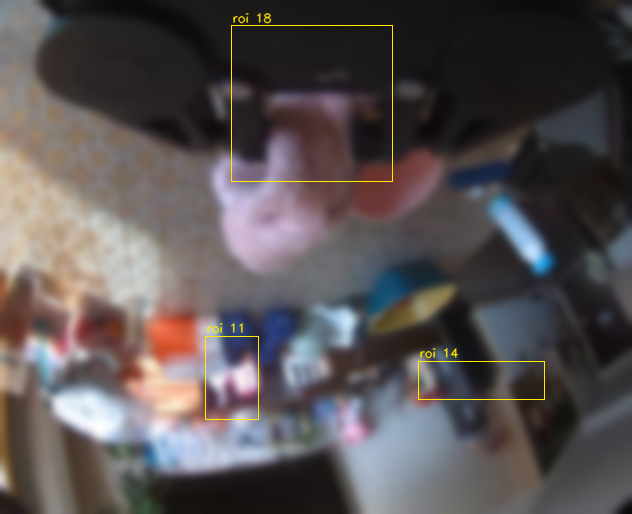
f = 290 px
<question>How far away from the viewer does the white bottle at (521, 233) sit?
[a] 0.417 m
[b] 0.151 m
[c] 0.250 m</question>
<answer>[a]</answer>
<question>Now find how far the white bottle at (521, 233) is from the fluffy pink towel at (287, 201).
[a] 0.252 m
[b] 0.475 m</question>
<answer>[b]</answer>
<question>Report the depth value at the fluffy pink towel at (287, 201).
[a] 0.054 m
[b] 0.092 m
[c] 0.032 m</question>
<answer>[b]</answer>
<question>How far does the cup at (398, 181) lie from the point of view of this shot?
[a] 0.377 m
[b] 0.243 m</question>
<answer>[b]</answer>
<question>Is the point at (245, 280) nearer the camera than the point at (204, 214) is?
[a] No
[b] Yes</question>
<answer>[a]</answer>
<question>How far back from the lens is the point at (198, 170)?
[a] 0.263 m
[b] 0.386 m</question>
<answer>[a]</answer>
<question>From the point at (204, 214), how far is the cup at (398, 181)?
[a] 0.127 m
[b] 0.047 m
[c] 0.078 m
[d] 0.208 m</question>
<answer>[d]</answer>
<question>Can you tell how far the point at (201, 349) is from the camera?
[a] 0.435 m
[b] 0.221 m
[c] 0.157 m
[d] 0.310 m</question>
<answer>[a]</answer>
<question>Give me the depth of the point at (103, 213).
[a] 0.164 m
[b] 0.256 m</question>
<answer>[b]</answer>
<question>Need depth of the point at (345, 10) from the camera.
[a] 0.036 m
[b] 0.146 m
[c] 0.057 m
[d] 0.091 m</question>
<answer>[a]</answer>
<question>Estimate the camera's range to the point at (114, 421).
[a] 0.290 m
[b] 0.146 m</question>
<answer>[a]</answer>
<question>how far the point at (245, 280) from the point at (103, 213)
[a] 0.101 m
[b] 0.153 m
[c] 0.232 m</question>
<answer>[c]</answer>
